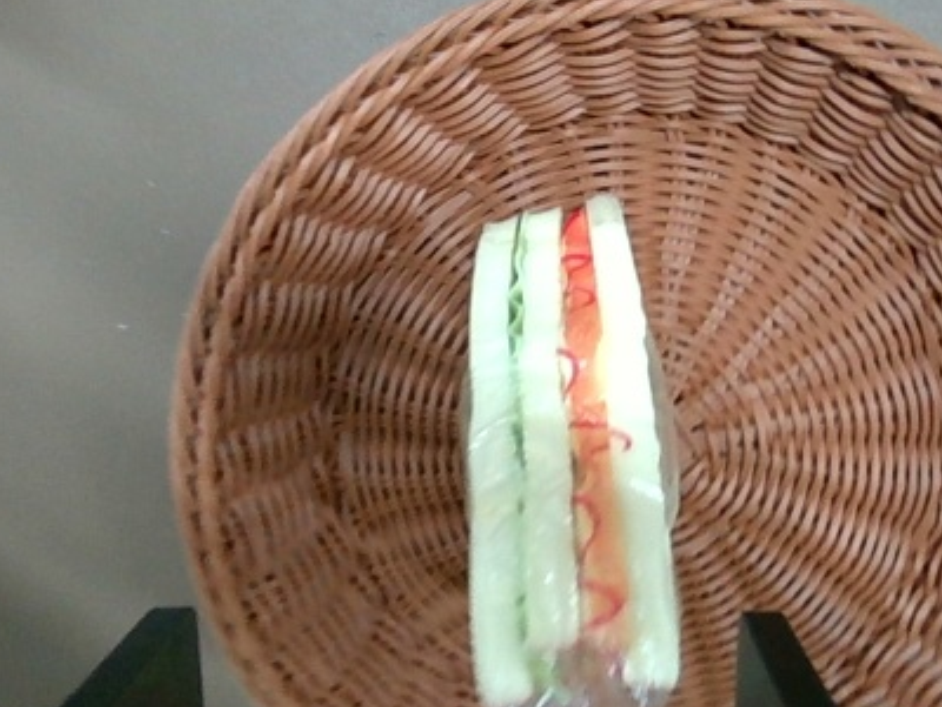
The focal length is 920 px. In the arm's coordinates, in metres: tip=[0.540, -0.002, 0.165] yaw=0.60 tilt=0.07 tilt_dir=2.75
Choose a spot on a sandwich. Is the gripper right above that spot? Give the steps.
Sandwich: pixel (571, 453)
Spot straight below the gripper: (504, 512)
Gap right in the image ≈ 0.016 m
Gap up in the image ≈ 0.013 m
Image right, in the arm's axes = (cos(yaw), sin(yaw)) = (cos(0.60), sin(0.60)) = (0.825, 0.565)
Image up, in the arm's axes = (-sin(yaw), cos(yaw)) = (-0.565, 0.825)
Move = gap right * image right + gap up * image up = 0.016 * (0.825, 0.565) + 0.013 * (-0.565, 0.825) = (0.006, 0.020) m
Target = tip + move = (0.540, -0.002) + (0.006, 0.020) = (0.546, 0.018) m
Length of the move = sqrt(0.006^2 + 0.020^2) = 0.021 m
Lined up (within 0.02 m)? 0.021 >= 0.02, so no
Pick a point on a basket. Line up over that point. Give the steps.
Basket: pixel (914, 392)
Spot straight below the gripper: (504, 512)
Gap right in the image ≈ 0.132 m
Gap up in the image ≈ 0.016 m
Image right, in the arm's axes = (cos(yaw), sin(yaw)) = (cos(0.60), sin(0.60)) = (0.825, 0.565)
Image up, in the arm's axes = (-sin(yaw), cos(yaw)) = (-0.565, 0.825)
Move = gap right * image right + gap up * image up = 0.132 * (0.825, 0.565) + 0.016 * (-0.565, 0.825) = (0.100, 0.088) m
Target = tip + move = (0.540, -0.002) + (0.100, 0.088) = (0.640, 0.086) m
Length of the move = sqrt(0.100^2 + 0.088^2) = 0.133 m
Lined up before the move (within 0.02 m)? 0.133 >= 0.02, so no
